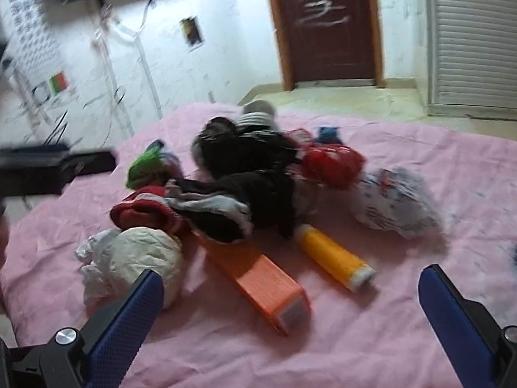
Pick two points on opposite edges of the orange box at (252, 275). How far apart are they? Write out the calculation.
Actual span ~ 2.3 cm
Edge pixels: (239, 288), (270, 260)
Span in the image = sqrt((270 - 239)**2 + (288 - 260)**2) = 42 px
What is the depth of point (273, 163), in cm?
20.7
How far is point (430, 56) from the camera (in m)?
1.722
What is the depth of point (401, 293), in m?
0.163
